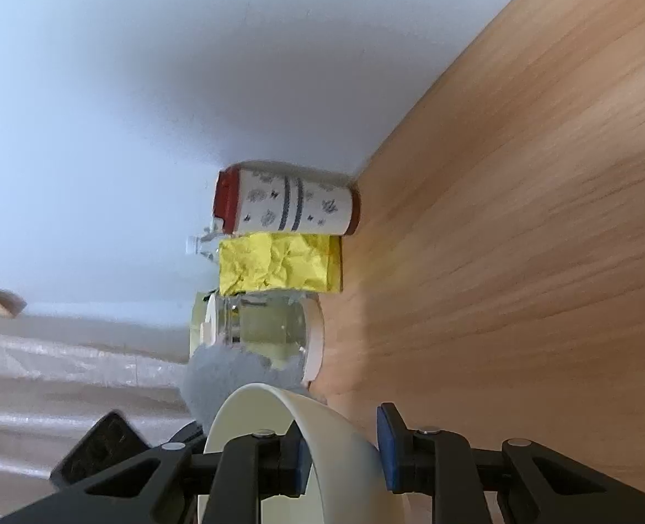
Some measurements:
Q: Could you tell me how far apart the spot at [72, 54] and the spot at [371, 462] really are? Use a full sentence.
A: The real-world distance between the spot at [72, 54] and the spot at [371, 462] is approximately 40.6 cm.
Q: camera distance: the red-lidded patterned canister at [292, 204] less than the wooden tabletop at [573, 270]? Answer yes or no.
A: no
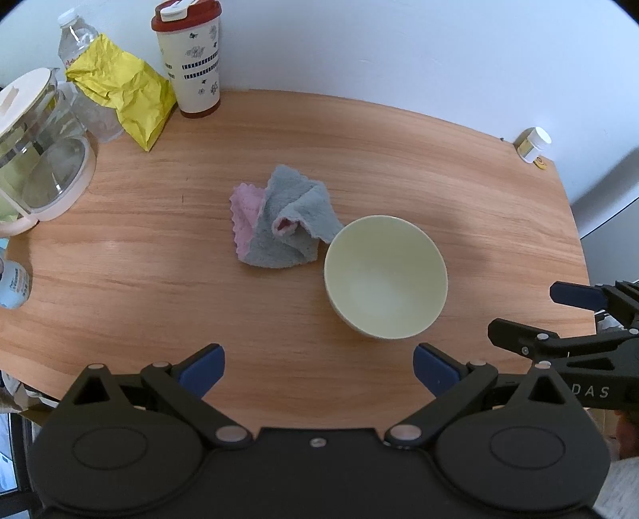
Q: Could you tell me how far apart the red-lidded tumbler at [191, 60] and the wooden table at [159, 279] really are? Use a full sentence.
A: The real-world distance between the red-lidded tumbler at [191, 60] and the wooden table at [159, 279] is approximately 27.6 cm.
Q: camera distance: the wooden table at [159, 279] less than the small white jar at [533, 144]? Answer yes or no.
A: yes
